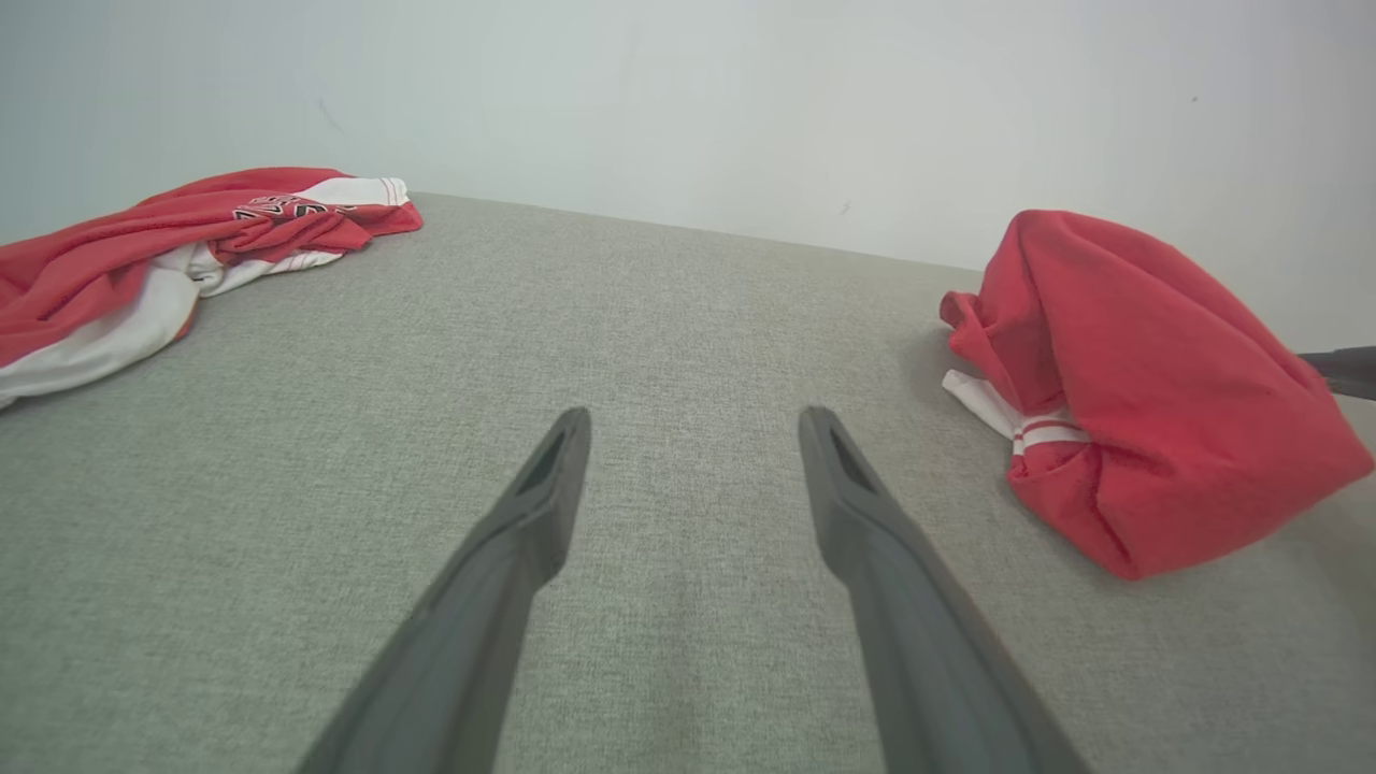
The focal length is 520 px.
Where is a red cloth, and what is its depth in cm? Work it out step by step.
Location: (1105, 331)
Edges: (1037, 513), (1235, 298)
Size in pixels = sqrt((1235 - 1037)^2 + (513 - 298)^2) = 292 px
True size: about 11.9 cm
Distance = focal length * true size / size in pixels = 520 * 11.9 / 292 = 21.2 cm
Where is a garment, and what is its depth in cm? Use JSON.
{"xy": [237, 232], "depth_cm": 26.9}
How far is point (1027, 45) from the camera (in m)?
0.542
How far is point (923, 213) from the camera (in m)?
0.646
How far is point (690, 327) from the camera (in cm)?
29.8
